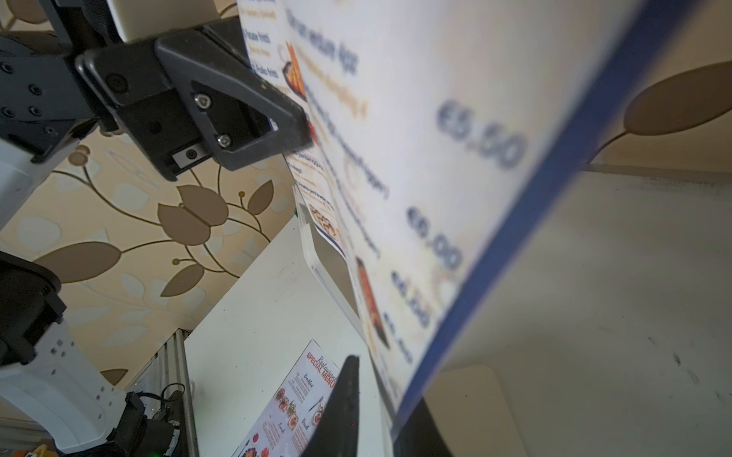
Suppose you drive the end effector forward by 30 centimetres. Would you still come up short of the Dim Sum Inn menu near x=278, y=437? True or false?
False.
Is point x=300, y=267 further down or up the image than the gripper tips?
Up.
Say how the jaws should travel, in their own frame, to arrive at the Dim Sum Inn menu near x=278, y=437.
14.5 centimetres to the left, 35.8 centimetres down, 15.0 centimetres forward.
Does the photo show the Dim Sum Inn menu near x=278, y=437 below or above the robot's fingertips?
Below.
